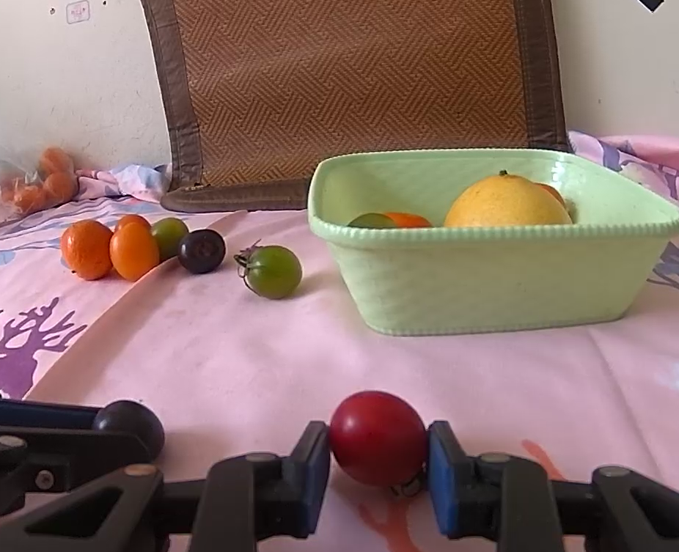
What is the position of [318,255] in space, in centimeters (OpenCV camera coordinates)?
(-1.3, -1.3, 34.0)

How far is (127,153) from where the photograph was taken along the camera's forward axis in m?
0.591

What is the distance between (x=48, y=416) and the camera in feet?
0.534

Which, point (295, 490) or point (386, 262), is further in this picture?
point (386, 262)

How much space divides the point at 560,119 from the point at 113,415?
0.447m

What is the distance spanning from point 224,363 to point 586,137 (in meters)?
0.393

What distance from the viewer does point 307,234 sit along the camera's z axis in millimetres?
379

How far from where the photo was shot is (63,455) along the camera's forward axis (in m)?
0.135

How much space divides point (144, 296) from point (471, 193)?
184mm

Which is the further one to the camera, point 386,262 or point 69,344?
point 69,344

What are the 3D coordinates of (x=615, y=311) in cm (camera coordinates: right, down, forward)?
(12.9, 1.6, 23.4)

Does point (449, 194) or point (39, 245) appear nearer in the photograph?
point (449, 194)

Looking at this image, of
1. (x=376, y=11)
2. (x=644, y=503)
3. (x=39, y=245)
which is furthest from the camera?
(x=376, y=11)

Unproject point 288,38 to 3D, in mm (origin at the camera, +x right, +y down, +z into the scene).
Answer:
(-51, -227, 489)

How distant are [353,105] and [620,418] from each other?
39.9 cm

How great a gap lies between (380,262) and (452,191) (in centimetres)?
16.9

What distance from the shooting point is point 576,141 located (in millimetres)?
464

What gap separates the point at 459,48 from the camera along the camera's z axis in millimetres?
453

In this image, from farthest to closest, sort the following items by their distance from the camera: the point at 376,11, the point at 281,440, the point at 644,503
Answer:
1. the point at 376,11
2. the point at 281,440
3. the point at 644,503

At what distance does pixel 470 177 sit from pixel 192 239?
0.615 feet

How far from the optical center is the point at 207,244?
32.3 centimetres

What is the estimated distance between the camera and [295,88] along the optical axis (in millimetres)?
505

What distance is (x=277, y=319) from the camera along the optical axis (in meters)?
0.263
